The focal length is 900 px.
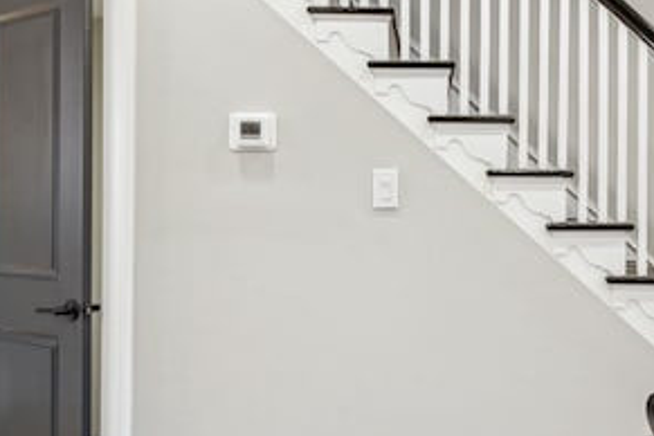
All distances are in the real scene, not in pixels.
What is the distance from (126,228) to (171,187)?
0.20 m

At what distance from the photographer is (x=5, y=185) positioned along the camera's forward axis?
11.5ft

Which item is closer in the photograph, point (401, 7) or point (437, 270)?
point (437, 270)

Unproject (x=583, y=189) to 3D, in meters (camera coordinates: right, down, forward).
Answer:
(1.13, -0.12, 3.87)

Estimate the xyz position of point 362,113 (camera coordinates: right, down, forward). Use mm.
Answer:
(128, -357, 3101)

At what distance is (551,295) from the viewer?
3012mm

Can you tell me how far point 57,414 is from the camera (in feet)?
10.7

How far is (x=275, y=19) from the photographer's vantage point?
3142mm

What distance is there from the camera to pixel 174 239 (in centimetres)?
319

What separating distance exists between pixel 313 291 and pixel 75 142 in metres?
0.95

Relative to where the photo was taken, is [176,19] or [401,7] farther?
[401,7]

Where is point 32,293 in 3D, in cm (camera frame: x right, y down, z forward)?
(-103, 27, 337)

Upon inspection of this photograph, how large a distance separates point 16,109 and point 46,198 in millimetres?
384

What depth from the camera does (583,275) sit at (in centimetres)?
304

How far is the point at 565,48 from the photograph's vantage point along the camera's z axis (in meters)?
3.19

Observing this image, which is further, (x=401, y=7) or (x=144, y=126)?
(x=401, y=7)

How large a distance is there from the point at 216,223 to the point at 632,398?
154 centimetres

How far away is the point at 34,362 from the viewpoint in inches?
133

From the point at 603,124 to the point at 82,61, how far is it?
1.86 meters

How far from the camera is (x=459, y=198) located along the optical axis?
306 cm

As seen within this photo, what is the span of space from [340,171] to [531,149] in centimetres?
125
